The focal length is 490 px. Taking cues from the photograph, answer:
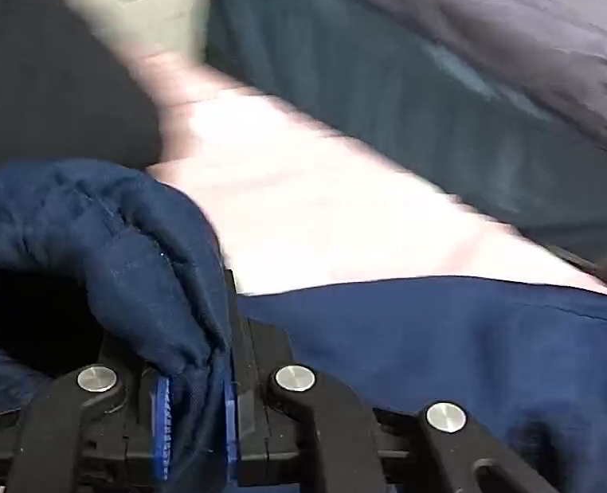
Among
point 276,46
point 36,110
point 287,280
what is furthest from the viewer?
point 276,46

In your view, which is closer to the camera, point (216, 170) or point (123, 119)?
point (123, 119)

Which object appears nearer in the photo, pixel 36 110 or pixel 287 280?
pixel 36 110

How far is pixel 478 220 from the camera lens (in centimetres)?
51.7

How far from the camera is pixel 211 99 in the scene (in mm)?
508

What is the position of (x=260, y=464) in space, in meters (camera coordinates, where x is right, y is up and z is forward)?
(-0.005, -0.037, 0.076)

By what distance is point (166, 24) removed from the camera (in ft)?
3.312

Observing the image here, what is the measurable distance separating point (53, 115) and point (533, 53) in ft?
2.718

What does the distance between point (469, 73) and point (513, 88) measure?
10.2cm

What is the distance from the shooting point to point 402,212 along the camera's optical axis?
49.1 cm

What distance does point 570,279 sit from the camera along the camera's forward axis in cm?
50.4

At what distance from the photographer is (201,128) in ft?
1.579

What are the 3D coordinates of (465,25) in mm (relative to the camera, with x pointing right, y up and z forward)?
(336, 408, 853)

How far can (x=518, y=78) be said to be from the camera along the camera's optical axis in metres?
0.825

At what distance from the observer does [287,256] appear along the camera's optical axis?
42.4cm

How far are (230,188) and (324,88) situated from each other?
34.47 inches

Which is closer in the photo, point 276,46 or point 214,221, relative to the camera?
point 214,221

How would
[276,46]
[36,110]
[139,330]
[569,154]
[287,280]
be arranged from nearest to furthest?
1. [139,330]
2. [36,110]
3. [287,280]
4. [569,154]
5. [276,46]

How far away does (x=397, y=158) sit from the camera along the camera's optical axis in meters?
1.185

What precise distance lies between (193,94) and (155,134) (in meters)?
0.231

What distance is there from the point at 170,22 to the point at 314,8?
35.8 cm

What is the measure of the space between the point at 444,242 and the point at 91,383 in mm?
443

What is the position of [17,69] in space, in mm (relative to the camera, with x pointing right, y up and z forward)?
(-181, 110, 259)
